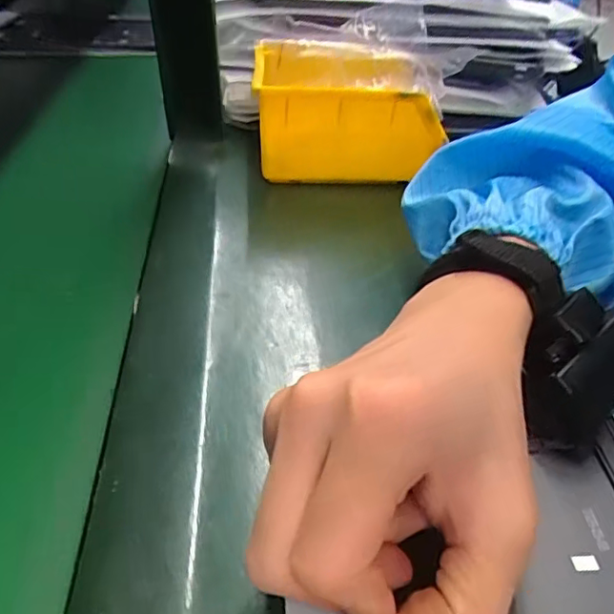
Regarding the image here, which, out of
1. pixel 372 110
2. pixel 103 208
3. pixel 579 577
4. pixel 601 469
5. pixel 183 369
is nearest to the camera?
pixel 579 577

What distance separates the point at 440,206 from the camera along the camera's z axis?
31.5cm

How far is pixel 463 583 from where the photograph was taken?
0.558 ft

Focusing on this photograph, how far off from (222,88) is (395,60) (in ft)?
0.460

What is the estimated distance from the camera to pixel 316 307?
324 mm

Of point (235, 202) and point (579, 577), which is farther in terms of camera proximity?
point (235, 202)

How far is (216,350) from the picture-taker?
0.948 feet

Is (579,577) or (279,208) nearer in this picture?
(579,577)

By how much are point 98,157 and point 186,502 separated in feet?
1.364

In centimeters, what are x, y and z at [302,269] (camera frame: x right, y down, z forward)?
(-0.3, -2.3, 35.4)

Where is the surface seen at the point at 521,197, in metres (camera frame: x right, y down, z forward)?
(0.109, -0.056, 0.300)

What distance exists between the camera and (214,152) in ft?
1.474

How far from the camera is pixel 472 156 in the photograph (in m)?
0.323

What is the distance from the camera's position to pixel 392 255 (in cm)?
36.3

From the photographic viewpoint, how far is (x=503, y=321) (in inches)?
8.97

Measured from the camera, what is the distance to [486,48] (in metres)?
0.481

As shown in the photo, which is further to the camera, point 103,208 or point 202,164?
point 103,208

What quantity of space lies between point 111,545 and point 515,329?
169mm

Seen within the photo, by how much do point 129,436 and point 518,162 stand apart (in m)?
0.238

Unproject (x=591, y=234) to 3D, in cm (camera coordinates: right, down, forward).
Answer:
(14.0, -3.6, 28.8)

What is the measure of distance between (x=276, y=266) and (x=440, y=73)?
21.5 centimetres

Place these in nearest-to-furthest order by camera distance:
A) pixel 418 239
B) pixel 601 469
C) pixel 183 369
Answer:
pixel 601 469
pixel 183 369
pixel 418 239

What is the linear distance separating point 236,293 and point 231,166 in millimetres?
152
